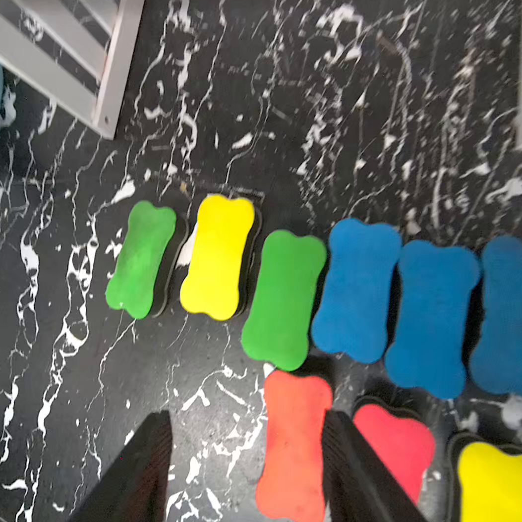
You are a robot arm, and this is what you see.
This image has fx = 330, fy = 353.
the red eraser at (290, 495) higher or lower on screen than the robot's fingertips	lower
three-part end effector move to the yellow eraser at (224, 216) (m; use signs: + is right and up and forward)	[-0.017, 0.004, 0.134]
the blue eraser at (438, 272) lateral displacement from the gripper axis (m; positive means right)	0.099
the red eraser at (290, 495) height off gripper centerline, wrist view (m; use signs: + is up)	-0.105
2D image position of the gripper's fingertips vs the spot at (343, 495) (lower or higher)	higher
